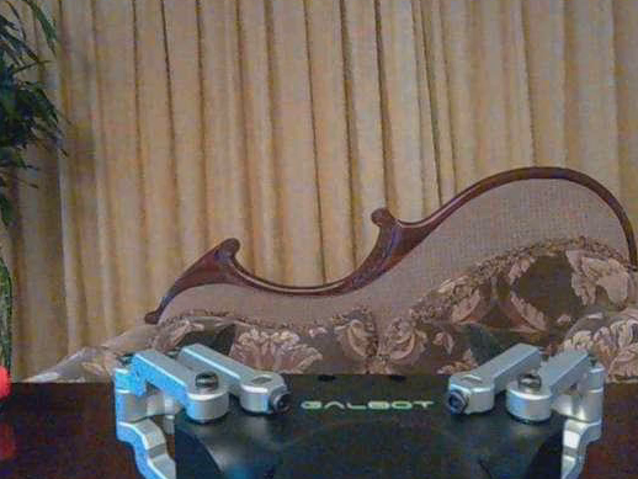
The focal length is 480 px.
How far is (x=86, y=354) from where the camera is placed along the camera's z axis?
1.461 meters

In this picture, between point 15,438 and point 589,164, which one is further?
point 589,164

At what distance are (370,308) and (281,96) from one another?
1.141 metres

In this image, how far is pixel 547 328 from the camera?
1297mm

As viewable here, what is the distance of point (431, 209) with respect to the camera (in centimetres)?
213.4

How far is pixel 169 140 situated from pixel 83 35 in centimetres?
70.7

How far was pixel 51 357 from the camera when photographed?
99.27 inches

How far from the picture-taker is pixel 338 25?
215.6 centimetres

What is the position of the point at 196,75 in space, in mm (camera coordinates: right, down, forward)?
(-588, -791, 2300)

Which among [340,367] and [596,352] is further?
[340,367]

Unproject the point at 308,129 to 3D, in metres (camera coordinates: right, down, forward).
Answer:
(-0.046, -0.507, 2.213)

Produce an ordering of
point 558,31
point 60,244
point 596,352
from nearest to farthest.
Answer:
1. point 596,352
2. point 558,31
3. point 60,244

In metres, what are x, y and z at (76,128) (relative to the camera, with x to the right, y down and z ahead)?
(-1.220, -0.561, 2.422)

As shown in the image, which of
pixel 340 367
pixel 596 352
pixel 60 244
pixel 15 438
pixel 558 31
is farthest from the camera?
pixel 60 244

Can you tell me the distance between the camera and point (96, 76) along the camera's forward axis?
7.827ft

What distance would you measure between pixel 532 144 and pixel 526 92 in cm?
22.8

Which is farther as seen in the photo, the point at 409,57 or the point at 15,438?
the point at 409,57

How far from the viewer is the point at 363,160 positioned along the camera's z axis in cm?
215.9

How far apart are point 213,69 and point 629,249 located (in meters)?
1.887

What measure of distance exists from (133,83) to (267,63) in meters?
0.690

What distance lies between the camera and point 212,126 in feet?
7.546

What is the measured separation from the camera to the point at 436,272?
5.198 feet

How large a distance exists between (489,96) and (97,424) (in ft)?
6.795
